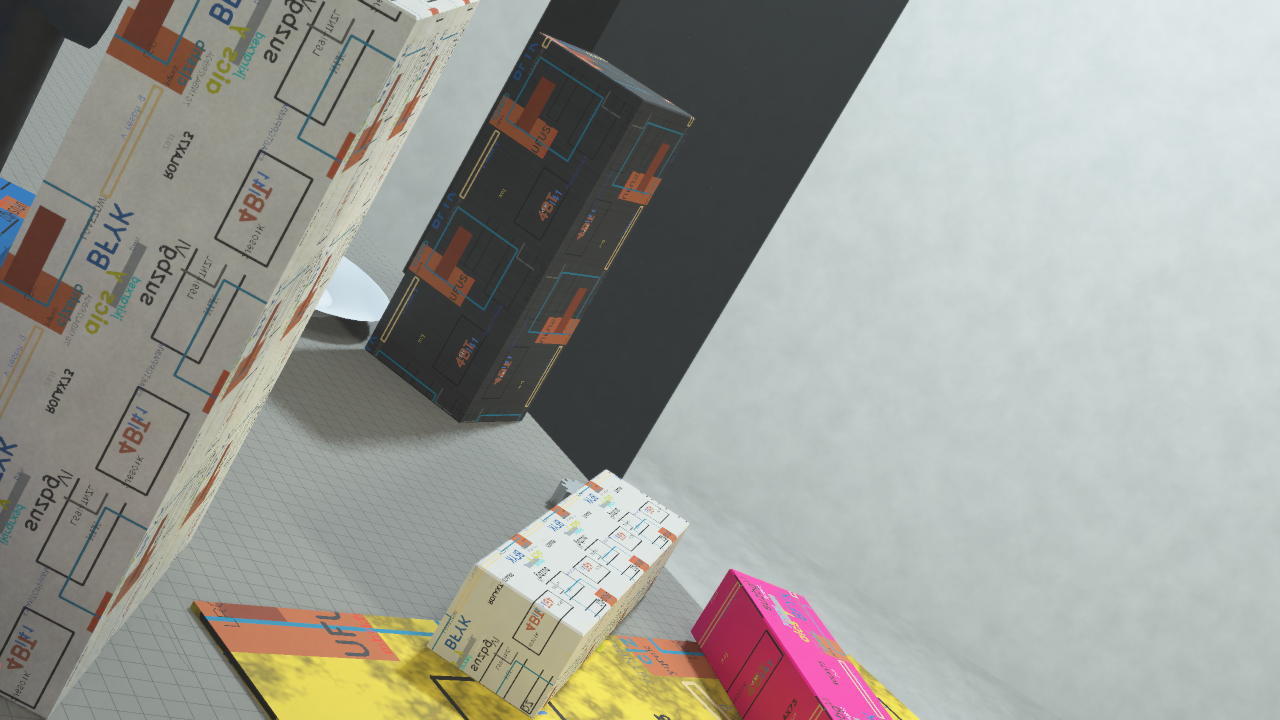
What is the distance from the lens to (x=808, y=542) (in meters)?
3.313

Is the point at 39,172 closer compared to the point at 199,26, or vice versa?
the point at 199,26

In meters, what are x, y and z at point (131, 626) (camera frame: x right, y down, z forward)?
(-0.164, 0.086, 0.546)

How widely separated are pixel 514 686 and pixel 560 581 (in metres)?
0.047

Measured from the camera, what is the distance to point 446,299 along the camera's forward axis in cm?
90.3

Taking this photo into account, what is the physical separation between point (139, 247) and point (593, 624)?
25.7cm

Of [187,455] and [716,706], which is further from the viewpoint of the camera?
[716,706]

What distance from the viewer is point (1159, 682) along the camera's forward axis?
3208 mm

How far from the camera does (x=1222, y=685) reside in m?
3.185

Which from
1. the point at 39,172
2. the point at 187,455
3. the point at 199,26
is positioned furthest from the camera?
the point at 39,172

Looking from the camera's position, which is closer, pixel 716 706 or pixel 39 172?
pixel 716 706

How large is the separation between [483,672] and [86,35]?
295 millimetres

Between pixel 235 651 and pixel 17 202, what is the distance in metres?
0.195

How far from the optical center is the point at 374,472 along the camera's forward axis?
2.539 feet

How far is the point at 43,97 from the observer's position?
103.3cm

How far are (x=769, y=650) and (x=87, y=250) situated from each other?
387 millimetres

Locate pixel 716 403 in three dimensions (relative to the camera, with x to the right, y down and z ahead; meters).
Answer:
(0.149, 0.085, 3.314)

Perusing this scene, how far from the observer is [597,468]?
226.3 centimetres

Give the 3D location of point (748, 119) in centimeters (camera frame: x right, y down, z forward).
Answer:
(13.4, -29.7, 209.8)

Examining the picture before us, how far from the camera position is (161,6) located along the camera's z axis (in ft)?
1.407

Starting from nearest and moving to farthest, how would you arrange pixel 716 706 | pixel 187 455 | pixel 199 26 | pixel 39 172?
pixel 199 26 → pixel 187 455 → pixel 716 706 → pixel 39 172

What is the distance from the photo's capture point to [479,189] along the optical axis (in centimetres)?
89.5

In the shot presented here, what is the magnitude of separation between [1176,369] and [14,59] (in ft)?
9.044
